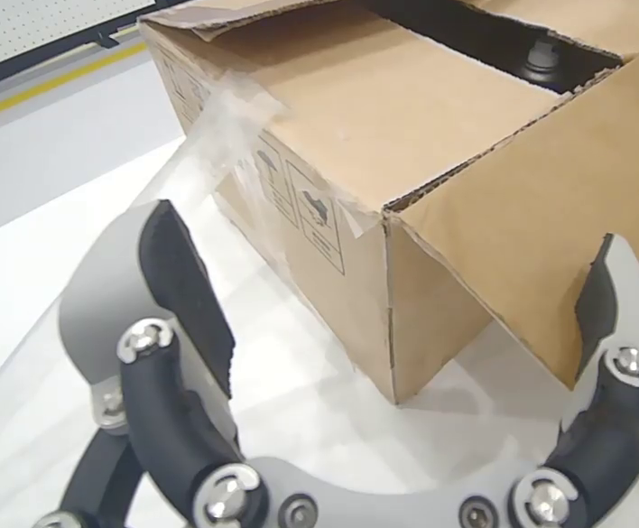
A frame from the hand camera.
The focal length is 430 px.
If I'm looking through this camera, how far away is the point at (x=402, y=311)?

About 18.9 centimeters.

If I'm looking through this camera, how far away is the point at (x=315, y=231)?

About 20.4 centimeters.

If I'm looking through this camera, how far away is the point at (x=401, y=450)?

About 24.3 centimeters.

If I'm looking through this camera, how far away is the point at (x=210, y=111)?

About 20.7 centimeters.

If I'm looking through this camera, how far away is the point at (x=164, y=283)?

About 9.7 centimeters.

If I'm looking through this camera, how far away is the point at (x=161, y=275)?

About 9.7 centimeters.

